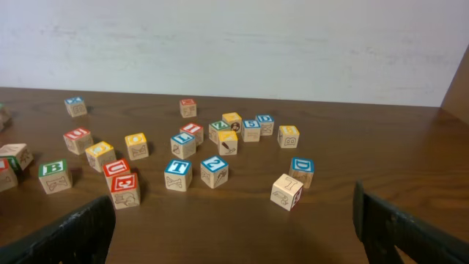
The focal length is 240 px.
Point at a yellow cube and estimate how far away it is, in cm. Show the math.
Position in the image: (99, 155)
Opposite edges: (89, 162), (114, 151)
Size in the image = sqrt((114 - 89)^2 + (162 - 151)^2) = 27 px
Actual size: about 4.2 cm
Distance from the camera = focal length * actual size / size in the image = 240 * 4.2 / 27 = 37.3 cm
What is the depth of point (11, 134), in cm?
43.0
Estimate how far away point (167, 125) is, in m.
0.49
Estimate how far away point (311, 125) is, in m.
0.52
